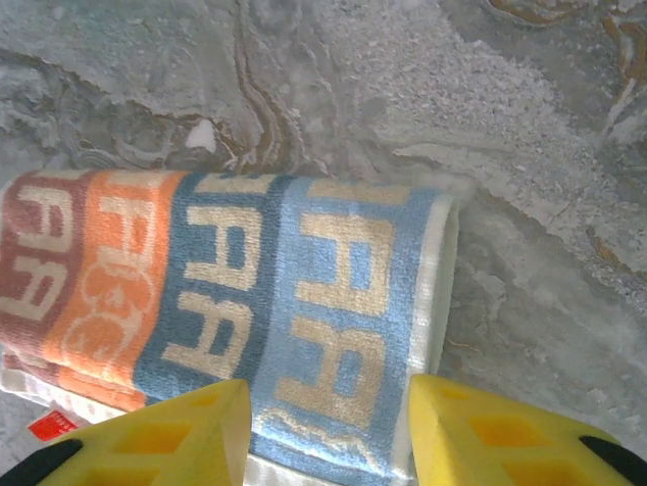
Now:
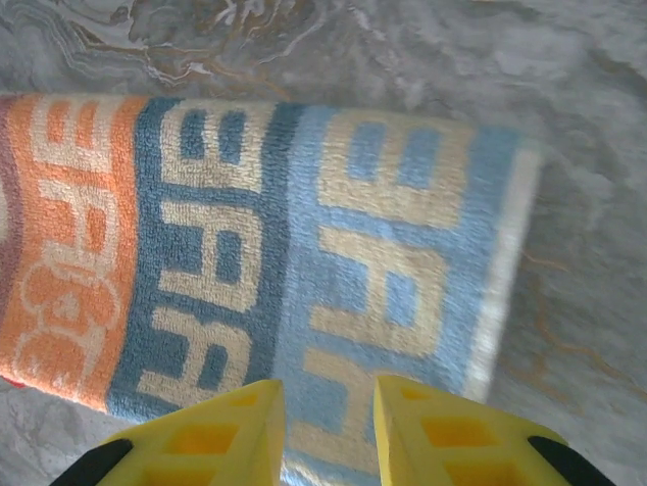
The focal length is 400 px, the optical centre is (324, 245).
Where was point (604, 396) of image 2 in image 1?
hidden
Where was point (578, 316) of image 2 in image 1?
[492, 390]
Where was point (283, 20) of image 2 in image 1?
[269, 168]
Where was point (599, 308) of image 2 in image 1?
[507, 383]
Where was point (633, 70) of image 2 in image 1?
[507, 202]
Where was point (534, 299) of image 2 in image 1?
[457, 376]
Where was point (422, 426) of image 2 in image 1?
on the gripper
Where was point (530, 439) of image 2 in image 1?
on the gripper
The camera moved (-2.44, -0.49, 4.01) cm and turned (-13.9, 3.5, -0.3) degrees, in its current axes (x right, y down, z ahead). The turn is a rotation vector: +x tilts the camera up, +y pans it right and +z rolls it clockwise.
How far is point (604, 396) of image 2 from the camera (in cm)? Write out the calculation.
In image 1: hidden, so can't triangulate
Depth by eye ≈ 12.1 cm
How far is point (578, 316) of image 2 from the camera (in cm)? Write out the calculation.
In image 1: (492, 390)
Lens distortion: small
Without the rotation = (492, 390) rotated by (13.9, -3.5, 0.3) degrees = (455, 286)
Parallax in x = 455 - 578 = -123 px
Pixels from centre = 455 - 324 = 131 px
Depth = (focal length * move right - pixels from centre * move ahead) / parallax = (400 * (-2.44) - 131 * 4.01) / (-123) = (-976 - 525.31) / (-123) = -1501.31 / (-123) = 12.2 cm
